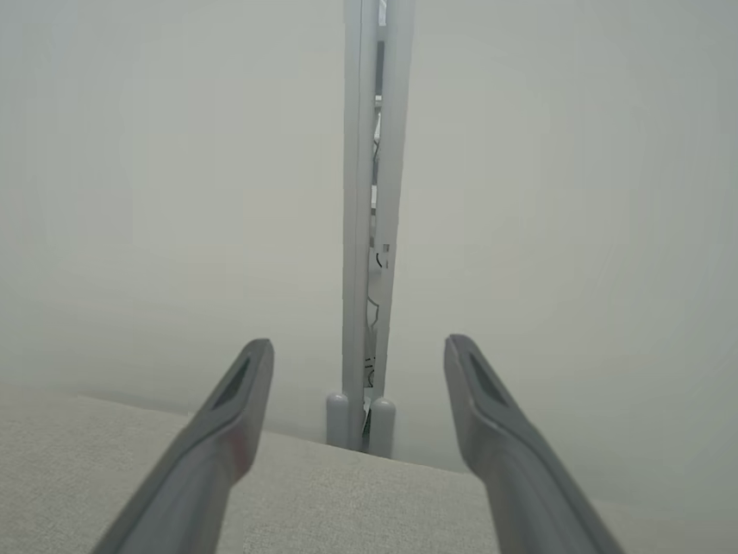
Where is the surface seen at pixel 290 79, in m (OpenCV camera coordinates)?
(-0.096, -0.239, 0.534)

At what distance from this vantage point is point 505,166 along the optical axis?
512 mm

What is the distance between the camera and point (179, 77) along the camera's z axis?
562 mm

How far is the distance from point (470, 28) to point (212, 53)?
31.1cm

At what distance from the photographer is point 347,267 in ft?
1.954

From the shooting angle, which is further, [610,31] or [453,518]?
[610,31]

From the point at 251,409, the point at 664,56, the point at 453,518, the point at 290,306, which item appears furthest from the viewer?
the point at 290,306

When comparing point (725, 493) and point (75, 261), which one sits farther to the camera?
point (75, 261)

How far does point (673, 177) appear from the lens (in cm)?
47.5

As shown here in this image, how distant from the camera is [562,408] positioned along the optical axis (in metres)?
0.591

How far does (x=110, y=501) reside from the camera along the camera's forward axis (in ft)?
1.015

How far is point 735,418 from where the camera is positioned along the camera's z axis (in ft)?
1.763

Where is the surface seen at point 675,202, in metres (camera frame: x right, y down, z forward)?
(0.338, -0.082, 0.482)

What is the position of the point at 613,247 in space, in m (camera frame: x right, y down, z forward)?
(0.287, -0.034, 0.511)

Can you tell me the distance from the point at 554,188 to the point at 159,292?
1.964ft

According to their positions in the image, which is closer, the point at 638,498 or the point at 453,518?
the point at 453,518

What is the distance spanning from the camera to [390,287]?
0.595m

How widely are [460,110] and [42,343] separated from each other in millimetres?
852

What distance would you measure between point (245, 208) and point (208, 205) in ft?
0.191

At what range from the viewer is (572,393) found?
581 mm

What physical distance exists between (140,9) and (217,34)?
111mm

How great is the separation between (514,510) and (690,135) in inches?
21.11

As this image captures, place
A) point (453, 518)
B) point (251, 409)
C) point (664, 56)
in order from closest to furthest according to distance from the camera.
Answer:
point (251, 409) < point (453, 518) < point (664, 56)
